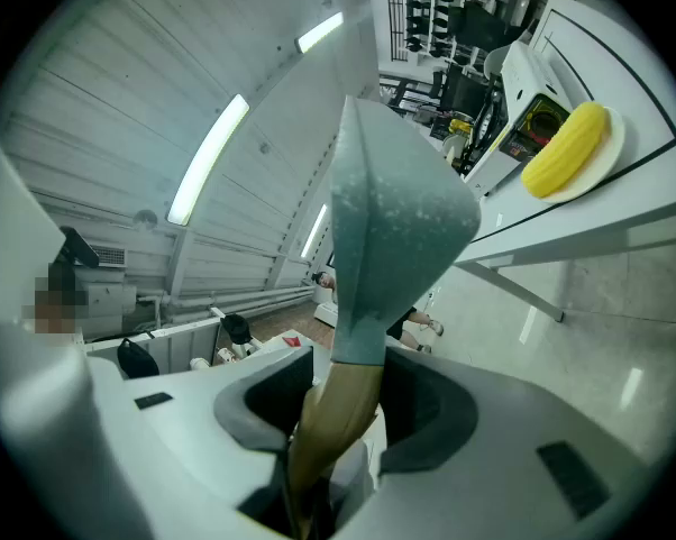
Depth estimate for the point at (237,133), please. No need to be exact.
1.1 m.
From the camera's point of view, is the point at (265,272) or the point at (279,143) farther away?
The point at (265,272).
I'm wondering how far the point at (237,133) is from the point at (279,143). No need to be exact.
0.9 m.
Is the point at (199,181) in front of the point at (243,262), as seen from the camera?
Yes.
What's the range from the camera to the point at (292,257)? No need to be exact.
3.5 m.
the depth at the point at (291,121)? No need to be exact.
1.9 m.
